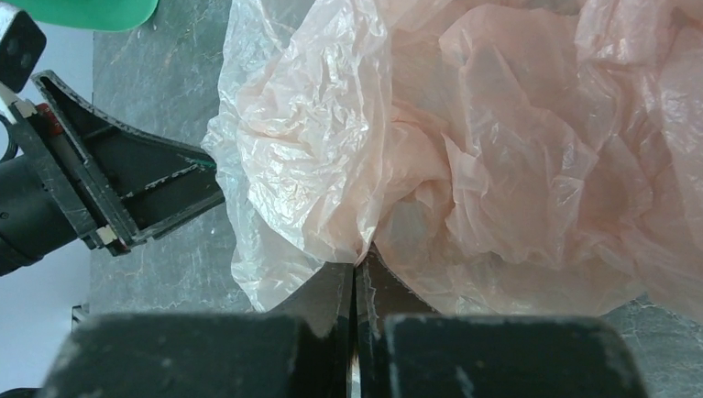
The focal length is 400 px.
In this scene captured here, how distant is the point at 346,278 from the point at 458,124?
80mm

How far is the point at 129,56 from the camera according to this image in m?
0.496

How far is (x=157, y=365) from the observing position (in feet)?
0.103

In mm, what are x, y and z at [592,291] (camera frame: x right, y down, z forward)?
(92, 35, 147)

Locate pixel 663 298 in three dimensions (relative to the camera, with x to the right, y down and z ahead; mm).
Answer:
(109, 35, 135)

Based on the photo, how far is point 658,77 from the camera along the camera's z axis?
13.6 centimetres

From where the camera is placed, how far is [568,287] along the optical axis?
151mm

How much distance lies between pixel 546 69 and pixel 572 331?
5.63 inches

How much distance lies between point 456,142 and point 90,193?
189 millimetres

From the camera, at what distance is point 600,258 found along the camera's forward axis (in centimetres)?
14.4

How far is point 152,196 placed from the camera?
0.749 feet

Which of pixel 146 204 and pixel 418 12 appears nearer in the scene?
pixel 418 12

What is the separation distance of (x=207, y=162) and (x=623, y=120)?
21.3 cm

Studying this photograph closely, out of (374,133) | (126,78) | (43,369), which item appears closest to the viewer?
(374,133)

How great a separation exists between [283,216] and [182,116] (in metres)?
0.309

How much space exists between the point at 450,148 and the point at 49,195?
212 millimetres

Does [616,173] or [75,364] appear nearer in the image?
[75,364]

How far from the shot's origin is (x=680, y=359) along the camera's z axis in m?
0.133

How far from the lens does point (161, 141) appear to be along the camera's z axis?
23.1 centimetres

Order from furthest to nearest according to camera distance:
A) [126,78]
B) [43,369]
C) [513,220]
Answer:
[43,369], [126,78], [513,220]

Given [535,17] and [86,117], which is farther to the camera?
[86,117]

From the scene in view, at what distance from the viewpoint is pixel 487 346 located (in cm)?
3.2

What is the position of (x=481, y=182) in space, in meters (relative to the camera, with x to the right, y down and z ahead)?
(0.047, -0.006, 0.141)
